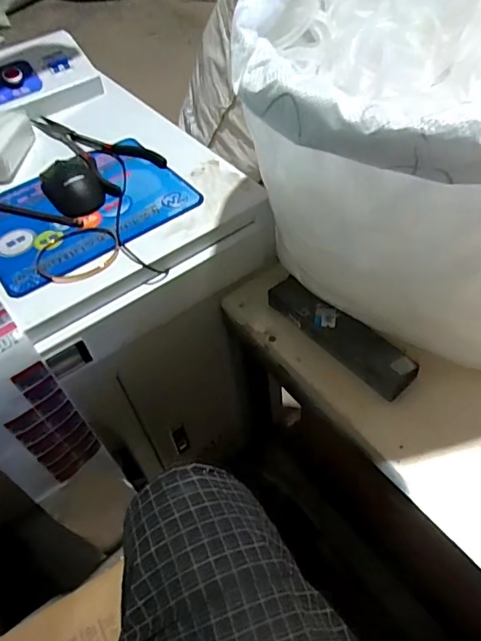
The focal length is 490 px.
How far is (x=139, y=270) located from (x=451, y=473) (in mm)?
392

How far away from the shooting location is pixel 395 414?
1.765ft

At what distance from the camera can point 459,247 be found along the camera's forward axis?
1.253ft

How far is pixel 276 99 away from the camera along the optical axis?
361mm

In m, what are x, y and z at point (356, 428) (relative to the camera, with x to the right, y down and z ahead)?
(0.125, 0.116, 0.530)

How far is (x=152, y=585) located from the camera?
413 mm

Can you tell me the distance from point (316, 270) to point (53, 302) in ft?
0.94

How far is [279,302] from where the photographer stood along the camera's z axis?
628 millimetres

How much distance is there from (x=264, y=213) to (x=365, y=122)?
0.29 meters

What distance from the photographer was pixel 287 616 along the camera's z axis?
15.79 inches

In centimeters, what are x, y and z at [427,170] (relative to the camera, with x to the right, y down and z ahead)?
(12.4, -9.9, 32.4)

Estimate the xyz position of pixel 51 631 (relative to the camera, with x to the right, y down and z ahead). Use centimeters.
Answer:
(-30.8, 50.8, 80.3)

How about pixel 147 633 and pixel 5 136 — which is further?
pixel 5 136

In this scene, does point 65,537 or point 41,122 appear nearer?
point 41,122

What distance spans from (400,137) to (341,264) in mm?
183

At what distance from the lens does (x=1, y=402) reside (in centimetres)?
51.4

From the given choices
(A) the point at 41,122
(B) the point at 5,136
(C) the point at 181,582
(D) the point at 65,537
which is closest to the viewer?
(C) the point at 181,582

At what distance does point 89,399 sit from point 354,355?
1.076ft

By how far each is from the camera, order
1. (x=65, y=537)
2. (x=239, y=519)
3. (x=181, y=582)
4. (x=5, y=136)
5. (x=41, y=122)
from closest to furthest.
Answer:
(x=181, y=582) → (x=239, y=519) → (x=5, y=136) → (x=41, y=122) → (x=65, y=537)

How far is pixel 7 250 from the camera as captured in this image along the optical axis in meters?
0.58

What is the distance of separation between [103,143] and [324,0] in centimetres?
36.1

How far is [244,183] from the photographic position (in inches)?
24.65

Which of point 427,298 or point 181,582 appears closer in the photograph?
point 181,582
